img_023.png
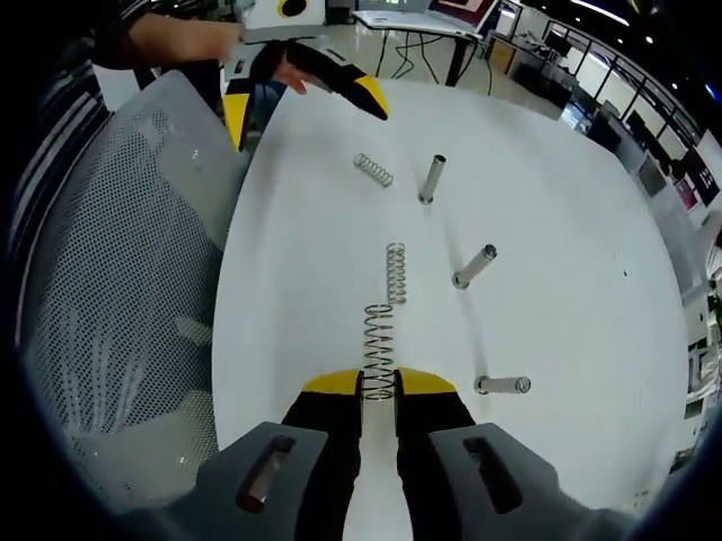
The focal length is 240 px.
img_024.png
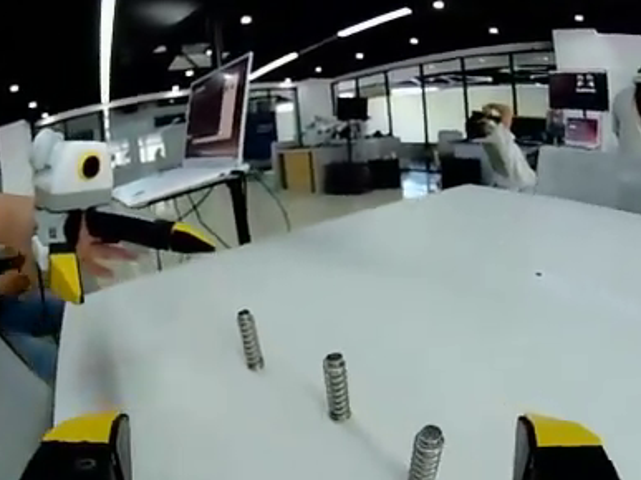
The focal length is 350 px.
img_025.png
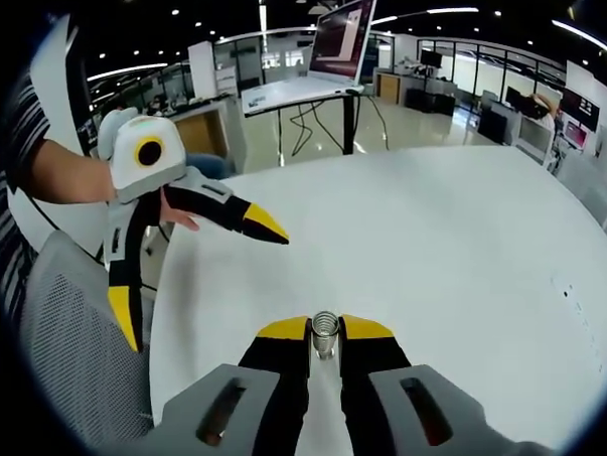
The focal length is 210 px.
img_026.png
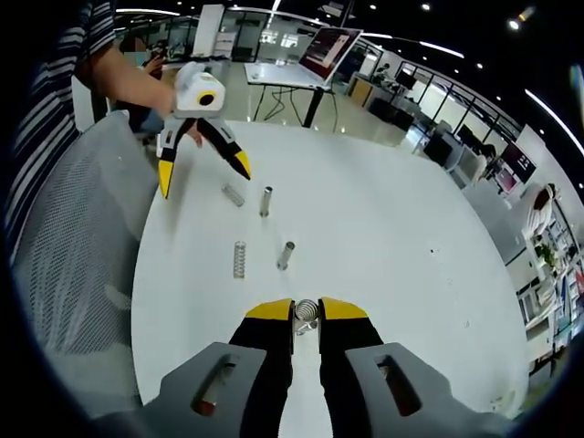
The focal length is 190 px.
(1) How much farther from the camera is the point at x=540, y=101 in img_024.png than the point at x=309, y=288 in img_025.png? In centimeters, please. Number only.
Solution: 405.1
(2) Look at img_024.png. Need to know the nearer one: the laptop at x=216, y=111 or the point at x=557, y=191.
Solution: laptop at x=216, y=111
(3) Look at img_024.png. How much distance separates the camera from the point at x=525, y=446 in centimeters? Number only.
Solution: 7.8
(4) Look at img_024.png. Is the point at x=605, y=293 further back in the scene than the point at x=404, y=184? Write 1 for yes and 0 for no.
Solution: 0
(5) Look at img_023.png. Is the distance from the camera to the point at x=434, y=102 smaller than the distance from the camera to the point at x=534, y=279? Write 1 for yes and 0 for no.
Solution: 0
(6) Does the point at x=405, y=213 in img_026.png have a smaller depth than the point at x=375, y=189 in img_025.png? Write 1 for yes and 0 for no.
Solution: 0
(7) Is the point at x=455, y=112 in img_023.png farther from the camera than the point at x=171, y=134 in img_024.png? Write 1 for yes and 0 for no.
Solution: 0
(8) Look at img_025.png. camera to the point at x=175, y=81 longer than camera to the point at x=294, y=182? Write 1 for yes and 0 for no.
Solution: 1
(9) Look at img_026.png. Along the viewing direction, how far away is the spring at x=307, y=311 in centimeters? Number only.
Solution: 11.1
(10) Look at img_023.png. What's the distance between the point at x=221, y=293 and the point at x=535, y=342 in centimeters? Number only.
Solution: 29.7
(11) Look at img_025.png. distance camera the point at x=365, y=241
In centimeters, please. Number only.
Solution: 26.8
